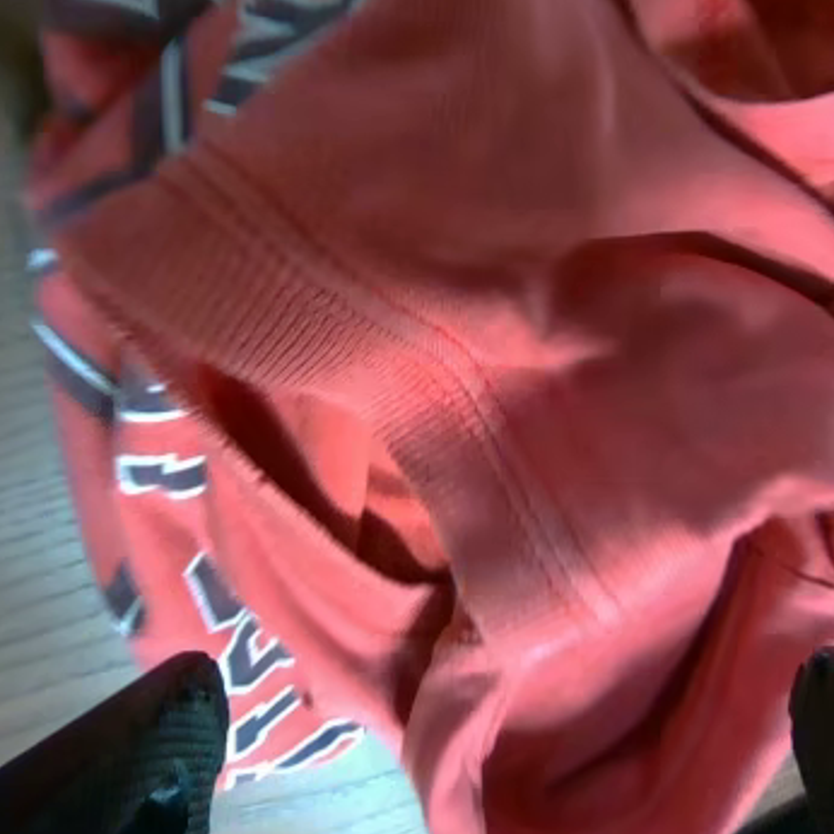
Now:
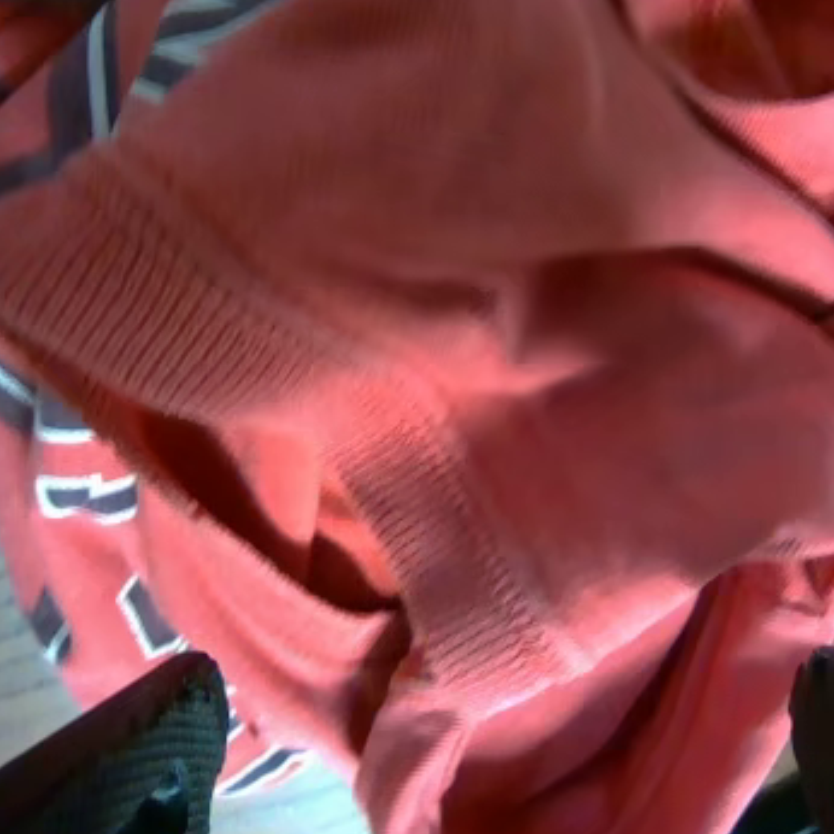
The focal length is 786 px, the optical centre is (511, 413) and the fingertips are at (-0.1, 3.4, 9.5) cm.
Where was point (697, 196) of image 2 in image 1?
[705, 187]
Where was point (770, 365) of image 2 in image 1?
[777, 341]
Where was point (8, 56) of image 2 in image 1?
[93, 87]
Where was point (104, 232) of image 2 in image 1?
[192, 220]
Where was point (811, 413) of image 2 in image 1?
[817, 385]
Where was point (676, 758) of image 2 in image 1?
[706, 732]
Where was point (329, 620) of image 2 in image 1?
[377, 587]
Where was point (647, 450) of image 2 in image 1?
[664, 418]
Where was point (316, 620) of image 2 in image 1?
[367, 587]
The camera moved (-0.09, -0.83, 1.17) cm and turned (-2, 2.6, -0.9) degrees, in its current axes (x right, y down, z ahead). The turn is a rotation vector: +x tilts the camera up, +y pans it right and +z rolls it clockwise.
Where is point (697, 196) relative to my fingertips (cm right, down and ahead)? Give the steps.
In image 1: (705, 187)
Lens distortion: small
Corrected for the turn = (705, 187) rotated by (2, -2.6, 0.9) degrees = (673, 162)
Shift in y = 162 - 196 = -34 px
Pixels from centre = 162 - 413 = -251 px
Depth = (focal length · move down - pixels from centre · move ahead) / shift = (786 · (-0.83) - (-251) · 1.17) / (-34) = (-652.38 - (-293.67)) / (-34) = -358.71 / (-34) = 10.6 cm
Right of the camera = (x - centre x) · depth / focal length = (697 - 511) · 10.6 / 786 = 2.5 cm
Down from the camera = (y - centre y) · depth / focal length = (196 - 413) · 10.6 / 786 = -2.9 cm
Offset = (right, down, depth) - fingertips = (2.5, -2.9, 10.6) - (-0.1, 3.4, 9.5) = (2.6, -6.3, 1.1) cm
Between the fingers? no
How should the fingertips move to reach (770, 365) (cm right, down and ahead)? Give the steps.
In image 1: (777, 341)
Lens distortion: small
Corrected for the turn = (777, 341) rotated by (2, -2.6, 0.9) degrees = (740, 318)
Shift in y = 318 - 365 = -47 px
Pixels from centre = 318 - 413 = -95 px
Depth = (focal length · move down - pixels from centre · move ahead) / shift = (786 · (-0.83) - (-95) · 1.17) / (-47) = (-652.38 - (-111.15)) / (-47) = -541.23 / (-47) = 11.5 cm
Right of the camera = (x - centre x) · depth / focal length = (770 - 511) · 11.5 / 786 = 3.8 cm
Down from the camera = (y - centre y) · depth / focal length = (365 - 413) · 11.5 / 786 = -0.7 cm
Offset = (right, down, depth) - fingertips = (3.8, -0.7, 11.5) - (-0.1, 3.4, 9.5) = (3.9, -4.1, 2.0) cm
Between the fingers? no
